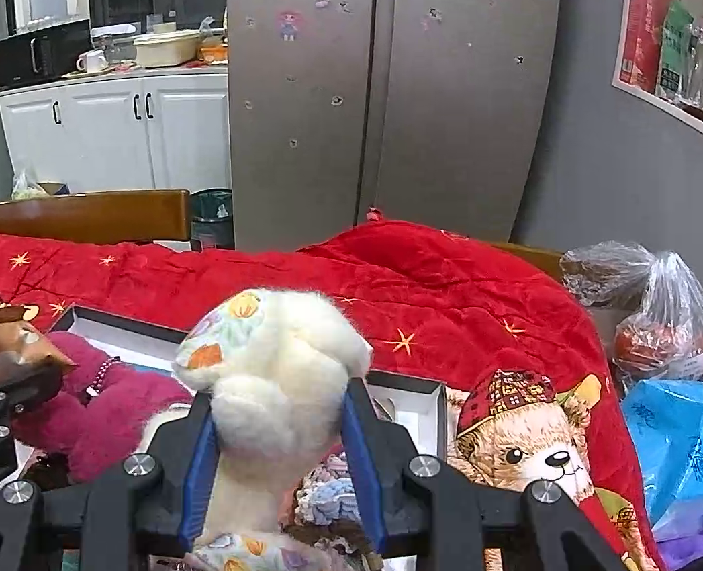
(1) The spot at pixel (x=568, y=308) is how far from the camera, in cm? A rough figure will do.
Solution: about 40 cm
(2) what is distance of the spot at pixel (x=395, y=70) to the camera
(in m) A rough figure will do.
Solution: about 0.95 m
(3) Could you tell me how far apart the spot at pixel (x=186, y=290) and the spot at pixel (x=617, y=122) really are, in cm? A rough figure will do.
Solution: about 93 cm
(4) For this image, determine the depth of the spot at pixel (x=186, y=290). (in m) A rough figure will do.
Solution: about 0.38 m
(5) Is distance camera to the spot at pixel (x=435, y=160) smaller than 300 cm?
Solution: yes
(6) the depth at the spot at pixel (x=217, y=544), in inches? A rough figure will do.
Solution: about 4 in
